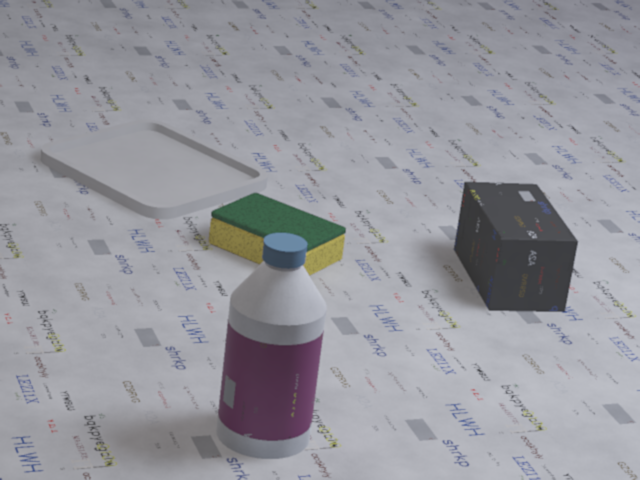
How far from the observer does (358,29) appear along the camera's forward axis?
2.225 m

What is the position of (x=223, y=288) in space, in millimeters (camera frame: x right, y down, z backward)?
(-80, 40, -1544)

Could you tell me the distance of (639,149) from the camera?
1.960 m

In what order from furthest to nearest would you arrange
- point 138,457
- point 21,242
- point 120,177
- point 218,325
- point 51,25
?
point 51,25 → point 120,177 → point 21,242 → point 218,325 → point 138,457

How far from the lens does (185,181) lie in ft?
5.687

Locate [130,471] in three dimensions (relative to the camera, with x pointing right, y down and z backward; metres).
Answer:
(-0.130, 0.158, -1.270)

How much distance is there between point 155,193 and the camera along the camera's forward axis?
5.577ft

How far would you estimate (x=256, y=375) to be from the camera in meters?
1.279

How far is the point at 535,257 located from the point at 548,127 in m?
0.466

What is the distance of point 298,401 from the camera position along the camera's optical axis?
1294mm

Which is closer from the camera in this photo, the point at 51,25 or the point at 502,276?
the point at 502,276

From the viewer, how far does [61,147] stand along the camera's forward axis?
69.44 inches

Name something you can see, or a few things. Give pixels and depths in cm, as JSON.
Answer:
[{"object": "bottle", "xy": [272, 355], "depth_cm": 127.1}]

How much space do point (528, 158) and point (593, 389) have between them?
486 mm

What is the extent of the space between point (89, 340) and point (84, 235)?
193 millimetres

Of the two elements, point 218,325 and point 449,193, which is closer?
point 218,325

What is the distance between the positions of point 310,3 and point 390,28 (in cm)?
11.8

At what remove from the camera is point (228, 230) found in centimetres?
160.1
